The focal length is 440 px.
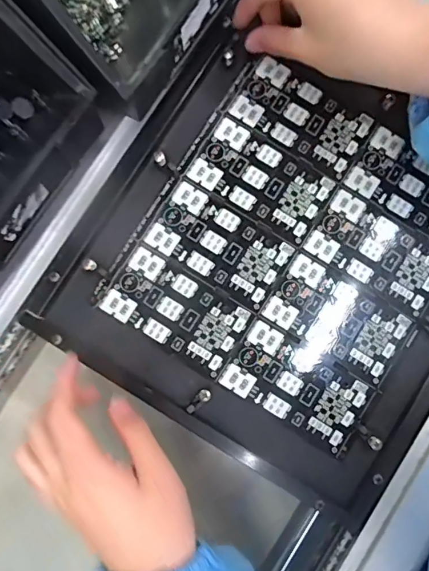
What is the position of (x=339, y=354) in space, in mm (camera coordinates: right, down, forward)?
(89, 49, 304)

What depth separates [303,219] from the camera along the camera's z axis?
32.4cm

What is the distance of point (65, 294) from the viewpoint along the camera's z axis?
32.3 centimetres

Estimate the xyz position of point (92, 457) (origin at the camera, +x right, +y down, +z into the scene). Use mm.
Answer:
(-64, 91, 230)

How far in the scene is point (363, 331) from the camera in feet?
1.003

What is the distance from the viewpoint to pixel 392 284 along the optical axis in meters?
0.310

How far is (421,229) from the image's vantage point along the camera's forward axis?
31.7 centimetres

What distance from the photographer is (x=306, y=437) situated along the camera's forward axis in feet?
0.964

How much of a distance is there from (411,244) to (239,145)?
0.145 metres

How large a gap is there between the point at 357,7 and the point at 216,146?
0.402ft

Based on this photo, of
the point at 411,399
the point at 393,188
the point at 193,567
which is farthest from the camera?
the point at 393,188

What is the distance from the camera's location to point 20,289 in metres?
0.326

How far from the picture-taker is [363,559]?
27.3 centimetres

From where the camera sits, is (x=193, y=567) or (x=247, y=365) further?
(x=247, y=365)

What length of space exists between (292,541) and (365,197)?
0.960 ft

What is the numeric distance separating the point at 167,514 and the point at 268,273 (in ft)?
0.561

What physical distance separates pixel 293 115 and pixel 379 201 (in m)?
0.089

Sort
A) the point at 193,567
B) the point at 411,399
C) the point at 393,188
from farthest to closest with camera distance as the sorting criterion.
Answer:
1. the point at 393,188
2. the point at 411,399
3. the point at 193,567

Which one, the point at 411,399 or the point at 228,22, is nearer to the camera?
the point at 411,399

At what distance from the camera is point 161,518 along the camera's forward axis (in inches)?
8.97

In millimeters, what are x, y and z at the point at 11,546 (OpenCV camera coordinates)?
(-189, 245, 410)

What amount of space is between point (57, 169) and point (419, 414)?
0.285 metres
